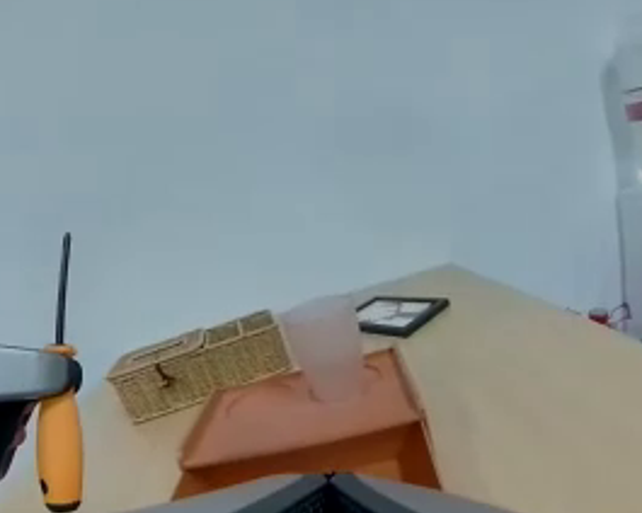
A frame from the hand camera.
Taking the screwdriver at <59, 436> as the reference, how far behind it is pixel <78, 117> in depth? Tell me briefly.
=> 74.0 cm more distance.
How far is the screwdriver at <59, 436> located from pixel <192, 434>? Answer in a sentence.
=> I'd say 21.1 cm.
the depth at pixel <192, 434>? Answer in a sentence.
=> I'd estimate 34.7 cm.
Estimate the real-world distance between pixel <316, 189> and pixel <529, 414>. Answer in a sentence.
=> They're about 76.0 cm apart.
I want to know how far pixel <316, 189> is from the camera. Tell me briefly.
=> 96.9 cm from the camera.
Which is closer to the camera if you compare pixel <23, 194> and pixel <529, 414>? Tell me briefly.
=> Pixel <529, 414>, it seems.
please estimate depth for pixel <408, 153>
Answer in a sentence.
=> It's about 97.8 cm away.
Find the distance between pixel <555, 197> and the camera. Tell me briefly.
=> Estimated at 102.4 cm.
